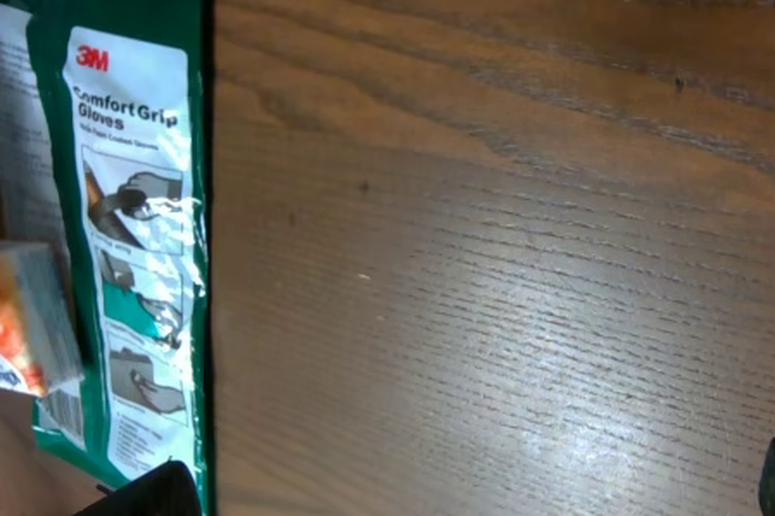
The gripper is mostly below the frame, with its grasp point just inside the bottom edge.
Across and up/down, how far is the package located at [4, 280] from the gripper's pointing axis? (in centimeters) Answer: Left 21.8 cm; down 3.1 cm
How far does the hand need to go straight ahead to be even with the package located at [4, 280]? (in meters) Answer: 0.167 m
